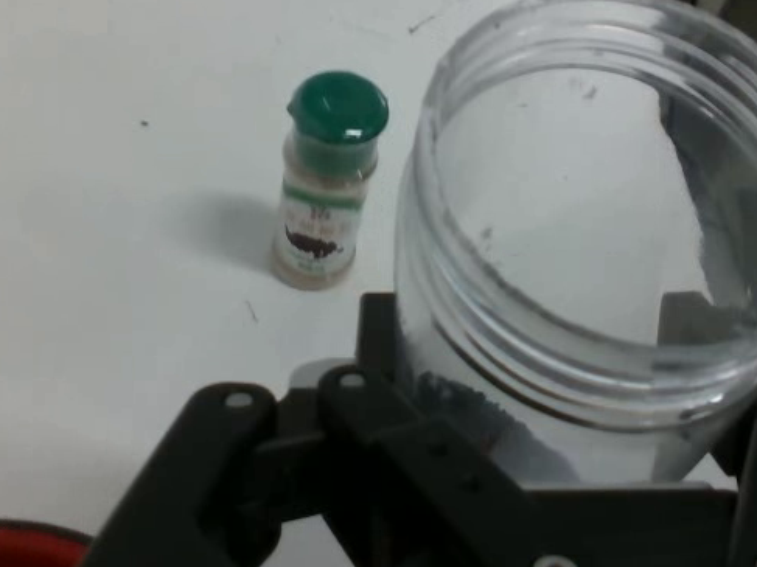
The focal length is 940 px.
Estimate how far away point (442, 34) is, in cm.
53.8
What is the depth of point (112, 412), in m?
0.374
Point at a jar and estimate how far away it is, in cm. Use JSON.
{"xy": [338, 107], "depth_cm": 34.9}
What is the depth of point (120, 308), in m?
0.403
